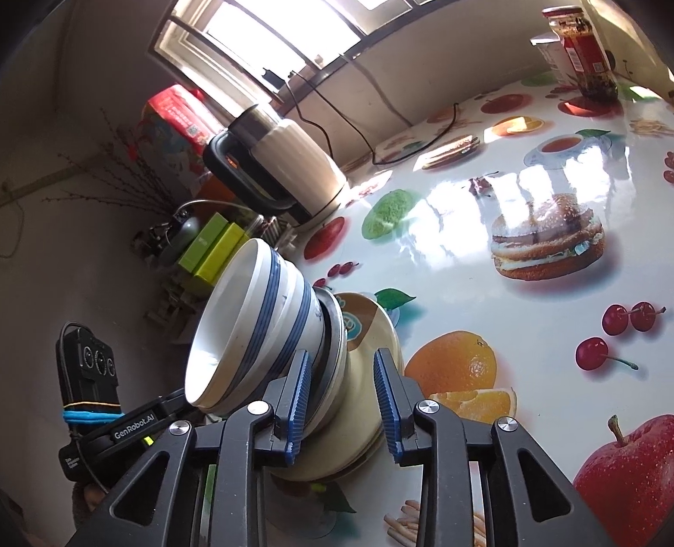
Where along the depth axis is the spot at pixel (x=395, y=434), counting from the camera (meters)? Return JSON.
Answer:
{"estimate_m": 0.068}
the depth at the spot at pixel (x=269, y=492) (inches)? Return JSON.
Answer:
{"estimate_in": 6.4}
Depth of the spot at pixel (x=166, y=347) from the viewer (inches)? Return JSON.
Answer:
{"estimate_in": 36.2}
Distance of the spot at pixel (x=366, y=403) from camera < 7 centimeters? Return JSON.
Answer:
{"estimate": false}
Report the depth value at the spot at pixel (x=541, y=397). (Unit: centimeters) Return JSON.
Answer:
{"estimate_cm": 9.4}
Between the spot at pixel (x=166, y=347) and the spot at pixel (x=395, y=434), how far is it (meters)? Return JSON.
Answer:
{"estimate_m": 1.155}
